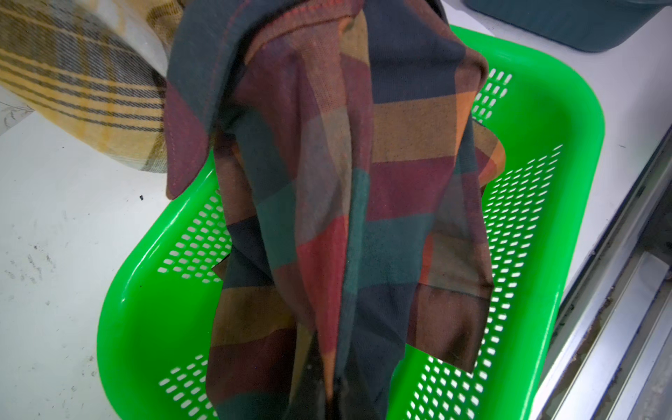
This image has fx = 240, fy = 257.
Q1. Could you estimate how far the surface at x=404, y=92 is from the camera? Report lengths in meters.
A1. 0.117 m

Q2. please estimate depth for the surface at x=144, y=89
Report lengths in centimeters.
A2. 13.4 cm

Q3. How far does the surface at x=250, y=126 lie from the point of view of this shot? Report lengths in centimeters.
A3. 9.8 cm

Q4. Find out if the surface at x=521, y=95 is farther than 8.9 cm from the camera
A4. yes

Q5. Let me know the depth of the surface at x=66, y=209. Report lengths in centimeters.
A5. 31.2 cm

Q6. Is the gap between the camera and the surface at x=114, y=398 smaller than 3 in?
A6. no

